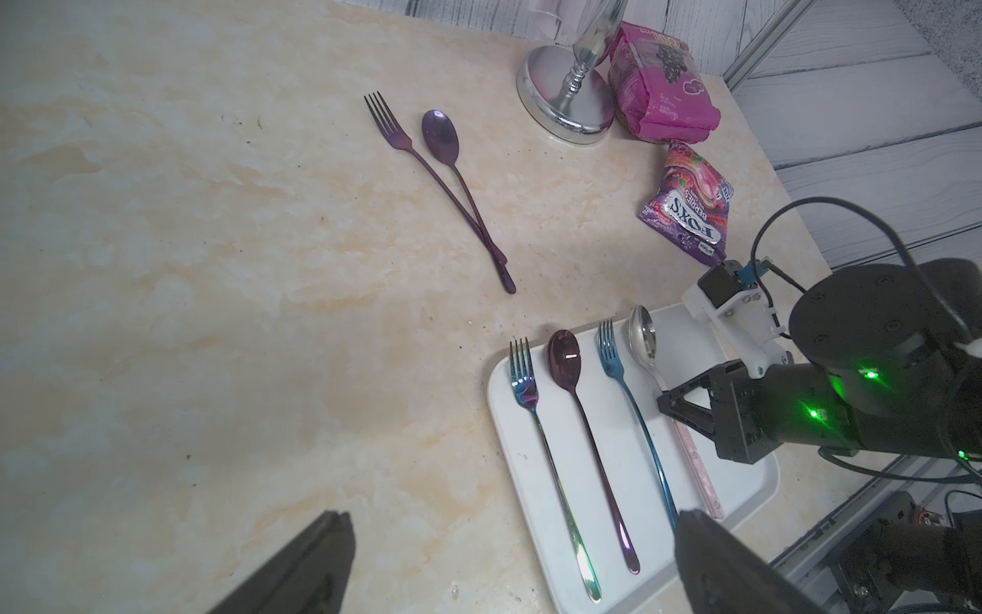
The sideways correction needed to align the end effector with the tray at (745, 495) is 25.6 centimeters to the right.
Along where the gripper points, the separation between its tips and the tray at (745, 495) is 17.6 centimeters.
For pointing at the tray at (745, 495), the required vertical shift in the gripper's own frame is down.
